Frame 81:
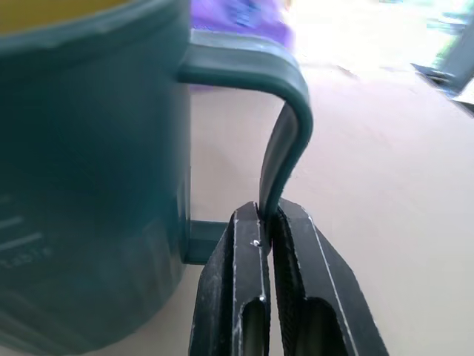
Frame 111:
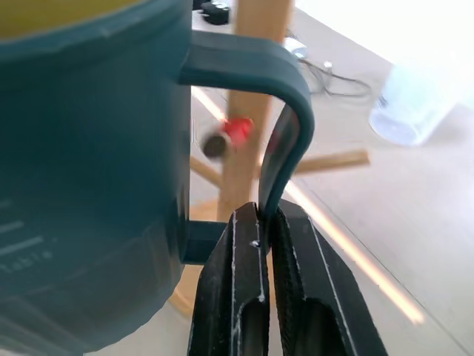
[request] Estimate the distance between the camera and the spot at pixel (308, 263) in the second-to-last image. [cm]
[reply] 6.5 centimetres
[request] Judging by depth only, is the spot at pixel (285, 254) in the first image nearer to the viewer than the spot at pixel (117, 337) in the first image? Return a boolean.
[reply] True
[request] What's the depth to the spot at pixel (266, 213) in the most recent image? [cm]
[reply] 8.2 centimetres
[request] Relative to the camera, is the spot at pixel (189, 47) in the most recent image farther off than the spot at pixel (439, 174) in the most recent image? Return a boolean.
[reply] False
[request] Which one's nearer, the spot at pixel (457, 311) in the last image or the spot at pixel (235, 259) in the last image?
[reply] The spot at pixel (235, 259) in the last image
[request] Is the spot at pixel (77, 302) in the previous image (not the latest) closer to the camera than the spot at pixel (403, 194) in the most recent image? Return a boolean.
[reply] True
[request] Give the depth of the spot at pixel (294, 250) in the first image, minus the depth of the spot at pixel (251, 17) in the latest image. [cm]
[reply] -3.6 centimetres
